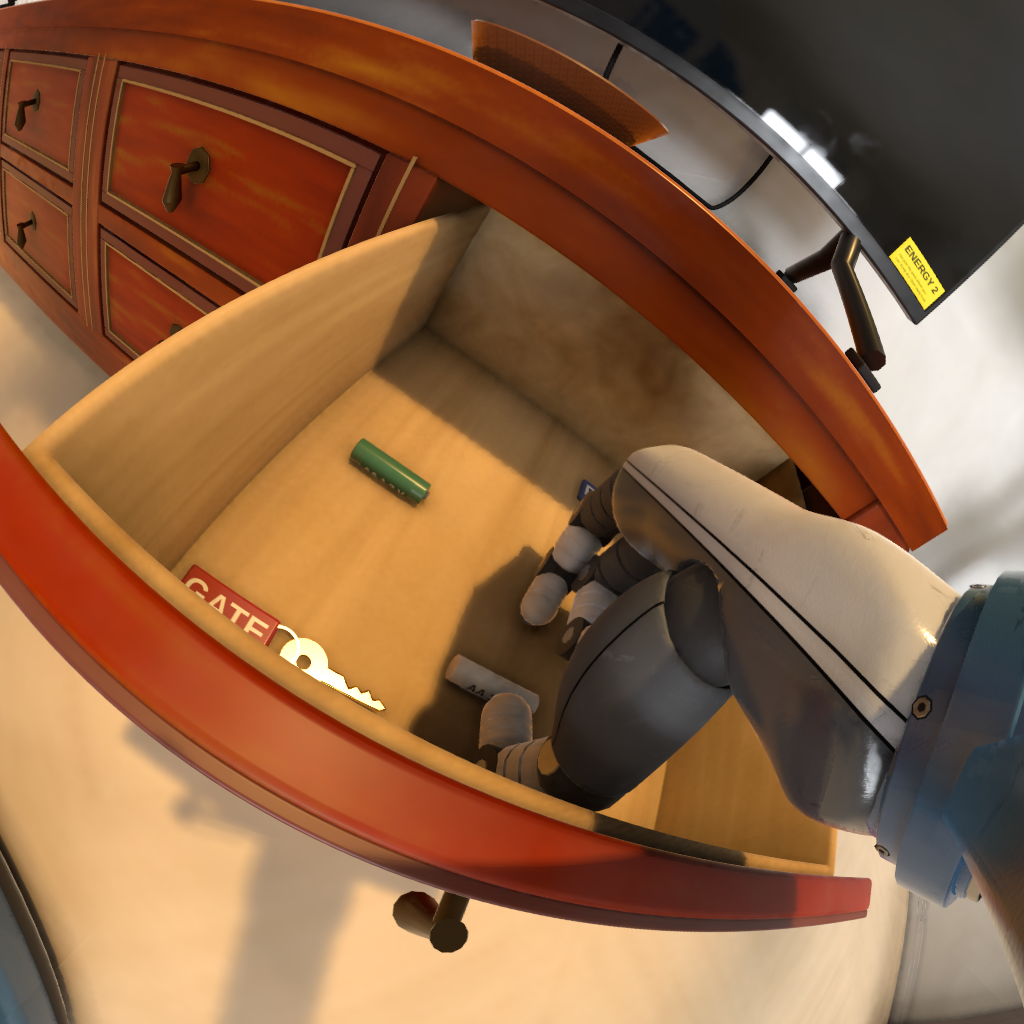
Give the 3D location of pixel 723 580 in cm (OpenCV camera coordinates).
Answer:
(4.6, 1.5, 9.1)

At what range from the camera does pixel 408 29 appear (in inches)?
13.92

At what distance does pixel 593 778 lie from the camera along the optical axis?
0.11 m

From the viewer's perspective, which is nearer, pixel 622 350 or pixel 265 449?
pixel 265 449

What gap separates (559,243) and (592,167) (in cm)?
4.5

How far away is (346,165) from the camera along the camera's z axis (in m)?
0.20

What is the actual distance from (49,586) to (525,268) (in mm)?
317

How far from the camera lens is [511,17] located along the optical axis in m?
0.33

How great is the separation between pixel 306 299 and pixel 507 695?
0.18m

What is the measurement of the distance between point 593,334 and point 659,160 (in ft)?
1.17

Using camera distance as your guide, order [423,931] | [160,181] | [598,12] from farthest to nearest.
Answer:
[160,181] > [598,12] > [423,931]

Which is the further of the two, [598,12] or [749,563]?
[598,12]

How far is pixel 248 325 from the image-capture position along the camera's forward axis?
0.12 meters

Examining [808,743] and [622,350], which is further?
[622,350]

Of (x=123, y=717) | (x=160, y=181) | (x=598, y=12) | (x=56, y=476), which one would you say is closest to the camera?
(x=56, y=476)

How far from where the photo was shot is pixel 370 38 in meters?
0.13

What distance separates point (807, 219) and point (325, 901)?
0.99m

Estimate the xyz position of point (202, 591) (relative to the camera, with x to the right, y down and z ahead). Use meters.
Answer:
(-0.135, 0.035, 0.163)

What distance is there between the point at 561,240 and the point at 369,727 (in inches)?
8.86

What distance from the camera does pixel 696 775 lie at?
221mm

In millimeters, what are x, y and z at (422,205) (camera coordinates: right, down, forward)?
(-49, -168, 205)

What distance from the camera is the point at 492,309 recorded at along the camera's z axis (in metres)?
0.32

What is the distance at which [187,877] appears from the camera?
27.2 centimetres
